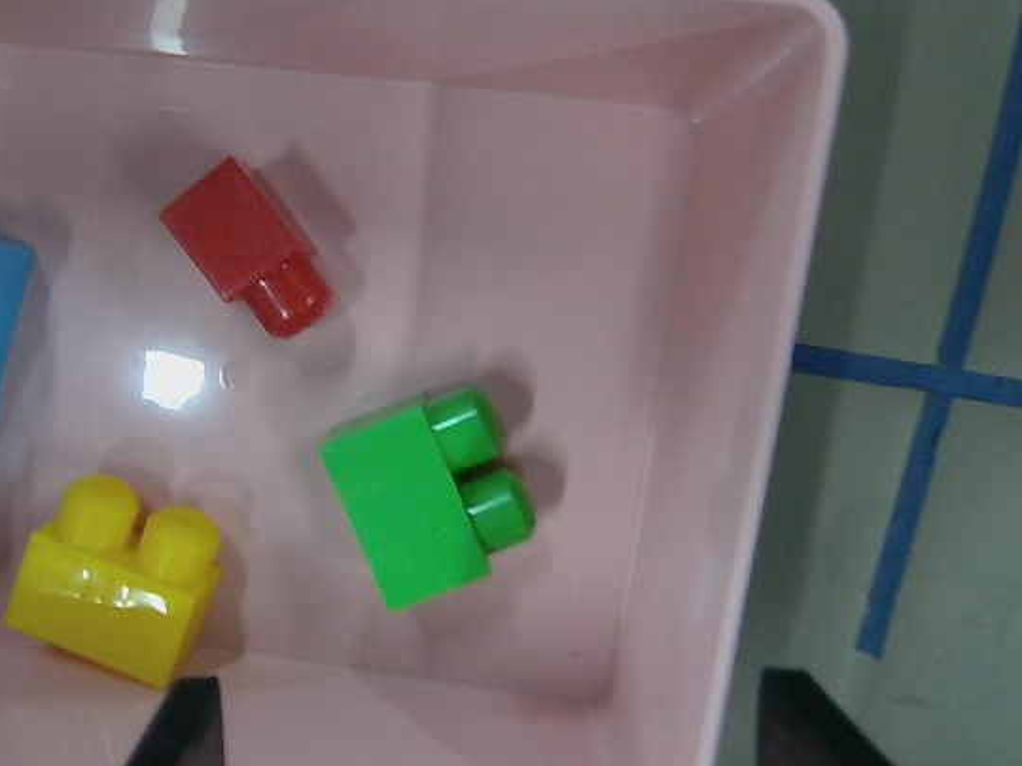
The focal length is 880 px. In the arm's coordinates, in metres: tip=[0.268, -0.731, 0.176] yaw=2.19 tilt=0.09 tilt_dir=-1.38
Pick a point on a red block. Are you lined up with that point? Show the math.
Red block: at (233, 229)
Spot straight below the gripper: (489, 514)
Offset right in the picture ~ -0.083 m
Offset up in the picture ~ 0.099 m
Picture right, in the arm's axes = (cos(yaw), sin(yaw)) = (cos(2.19), sin(2.19)) = (-0.580, 0.814)
Picture up, in the arm's axes = (-sin(yaw), cos(yaw)) = (-0.814, -0.580)
Move = offset right * picture right + offset up * picture up = -0.083 * (-0.580, 0.814) + 0.099 * (-0.814, -0.580) = (-0.032, -0.125) m
Goal = tip + move = (0.268, -0.731) + (-0.032, -0.125) = (0.236, -0.856) m
Length of the move = sqrt((-0.032)**2 + (-0.125)**2) = 0.129 m
Lined up (within 0.02 m)? 0.129 >= 0.02, so no
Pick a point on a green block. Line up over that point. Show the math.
Green block: at (426, 528)
Spot straight below the gripper: (489, 514)
Offset right in the picture ~ -0.022 m
Offset up in the picture ~ -0.004 m
Picture right, in the arm's axes = (cos(yaw), sin(yaw)) = (cos(2.19), sin(2.19)) = (-0.580, 0.814)
Picture up, in the arm's axes = (-sin(yaw), cos(yaw)) = (-0.814, -0.580)
Move = offset right * picture right + offset up * picture up = -0.022 * (-0.580, 0.814) + (-0.004) * (-0.814, -0.580) = (0.016, -0.016) m
Goal = tip + move = (0.268, -0.731) + (0.016, -0.016) = (0.284, -0.747) m
Length of the move = sqrt(0.016**2 + (-0.016)**2) = 0.023 m
Lined up before moving (within 0.02 m)? 0.023 >= 0.02, so no
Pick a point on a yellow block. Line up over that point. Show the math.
Yellow block: at (120, 602)
Spot straight below the gripper: (489, 514)
Offset right in the picture ~ -0.132 m
Offset up in the picture ~ -0.031 m
Picture right, in the arm's axes = (cos(yaw), sin(yaw)) = (cos(2.19), sin(2.19)) = (-0.580, 0.814)
Picture up, in the arm's axes = (-sin(yaw), cos(yaw)) = (-0.814, -0.580)
Move = offset right * picture right + offset up * picture up = -0.132 * (-0.580, 0.814) + (-0.031) * (-0.814, -0.580) = (0.102, -0.089) m
Goal = tip + move = (0.268, -0.731) + (0.102, -0.089) = (0.370, -0.820) m
Length of the move = sqrt(0.102**2 + (-0.089)**2) = 0.135 m
Lined up before moving (within 0.02 m)? 0.135 >= 0.02, so no
